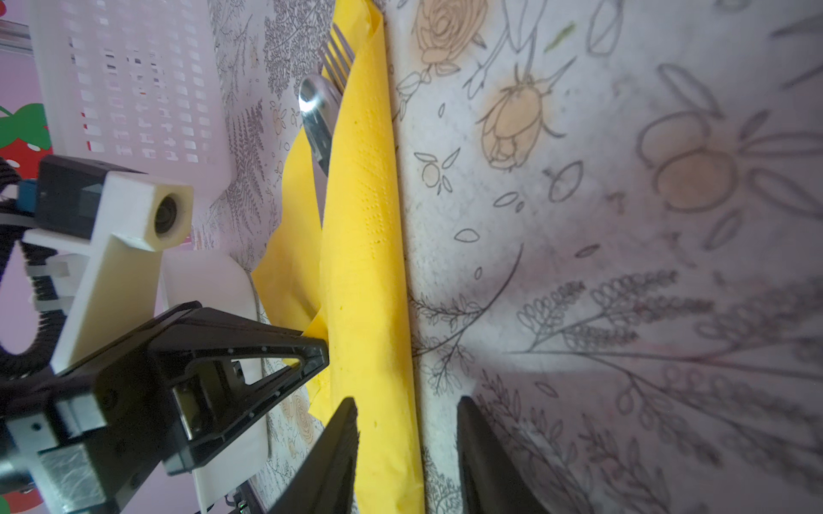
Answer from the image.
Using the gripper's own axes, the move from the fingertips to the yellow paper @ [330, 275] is 3.2 cm to the left, 2.2 cm up and 4.6 cm forward.
